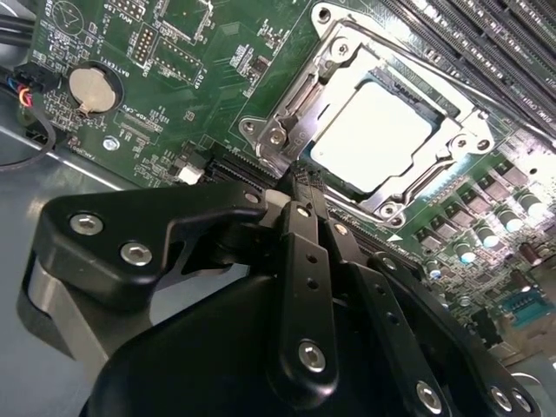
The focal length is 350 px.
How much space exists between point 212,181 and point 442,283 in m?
0.154

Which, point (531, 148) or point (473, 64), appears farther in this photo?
point (531, 148)

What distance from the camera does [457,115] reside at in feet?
0.494

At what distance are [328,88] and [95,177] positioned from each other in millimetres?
123

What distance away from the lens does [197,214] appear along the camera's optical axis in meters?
0.092

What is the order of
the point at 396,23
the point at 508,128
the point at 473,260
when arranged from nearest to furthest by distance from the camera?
the point at 396,23 < the point at 508,128 < the point at 473,260

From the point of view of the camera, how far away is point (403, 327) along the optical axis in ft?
0.270

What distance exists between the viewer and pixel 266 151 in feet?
0.532

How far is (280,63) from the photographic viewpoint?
144mm

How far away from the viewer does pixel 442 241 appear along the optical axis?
0.191m

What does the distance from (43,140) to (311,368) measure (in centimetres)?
16.8

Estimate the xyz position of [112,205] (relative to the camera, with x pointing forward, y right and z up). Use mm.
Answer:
(79, -38, 0)

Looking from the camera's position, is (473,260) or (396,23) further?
(473,260)

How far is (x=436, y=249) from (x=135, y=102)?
0.582 feet

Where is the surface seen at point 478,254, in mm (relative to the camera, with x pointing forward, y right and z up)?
(198, 117, -27)

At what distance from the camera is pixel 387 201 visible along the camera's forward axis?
17.4 cm

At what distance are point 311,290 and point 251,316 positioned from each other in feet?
0.050

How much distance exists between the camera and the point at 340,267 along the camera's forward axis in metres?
0.104

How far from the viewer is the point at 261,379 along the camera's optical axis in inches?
2.43

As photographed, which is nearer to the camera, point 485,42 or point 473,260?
point 485,42

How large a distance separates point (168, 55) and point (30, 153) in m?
0.082

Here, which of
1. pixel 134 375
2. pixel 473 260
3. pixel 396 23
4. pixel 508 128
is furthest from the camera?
pixel 473 260

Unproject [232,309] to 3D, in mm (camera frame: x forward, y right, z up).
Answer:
(74, -9, -22)
